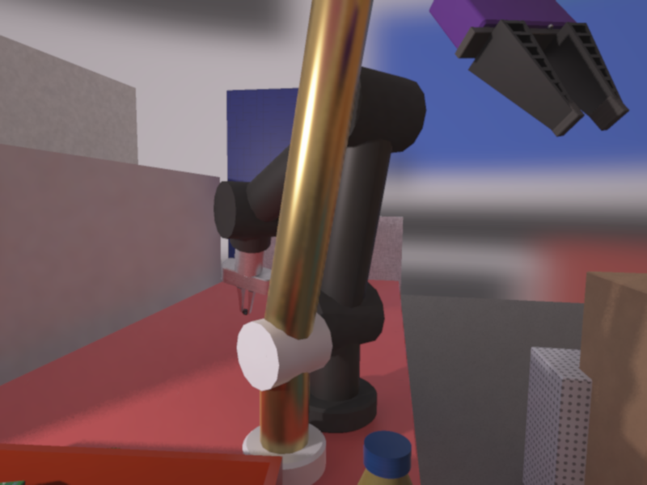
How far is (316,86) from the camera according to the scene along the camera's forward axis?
38.9 cm

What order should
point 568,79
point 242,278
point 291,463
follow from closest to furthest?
1. point 568,79
2. point 291,463
3. point 242,278

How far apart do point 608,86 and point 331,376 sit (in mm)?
474

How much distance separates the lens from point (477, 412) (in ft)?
6.782

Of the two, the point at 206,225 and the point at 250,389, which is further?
the point at 206,225

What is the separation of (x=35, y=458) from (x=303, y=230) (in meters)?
0.351

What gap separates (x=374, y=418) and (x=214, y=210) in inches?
17.52

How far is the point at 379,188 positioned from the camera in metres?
0.544

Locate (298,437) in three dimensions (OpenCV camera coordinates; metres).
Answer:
(-0.029, 0.228, 0.476)

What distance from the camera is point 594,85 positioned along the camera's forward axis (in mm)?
275

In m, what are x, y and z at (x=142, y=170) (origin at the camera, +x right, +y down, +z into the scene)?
(-0.553, -0.219, 1.250)

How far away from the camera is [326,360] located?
493mm

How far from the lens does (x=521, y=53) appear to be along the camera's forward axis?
256 mm

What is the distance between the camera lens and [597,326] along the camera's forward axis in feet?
3.921

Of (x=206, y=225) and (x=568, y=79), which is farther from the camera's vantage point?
(x=206, y=225)

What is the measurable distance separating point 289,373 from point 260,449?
0.362ft

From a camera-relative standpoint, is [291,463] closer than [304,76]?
No

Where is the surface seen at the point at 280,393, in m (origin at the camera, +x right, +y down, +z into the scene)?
(-0.049, 0.171, 0.463)

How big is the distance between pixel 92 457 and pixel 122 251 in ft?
2.812

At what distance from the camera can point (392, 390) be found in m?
0.713

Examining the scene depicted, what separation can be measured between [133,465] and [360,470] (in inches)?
10.14

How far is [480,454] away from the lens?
172.1 centimetres

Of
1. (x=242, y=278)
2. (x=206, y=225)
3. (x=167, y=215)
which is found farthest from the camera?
(x=206, y=225)
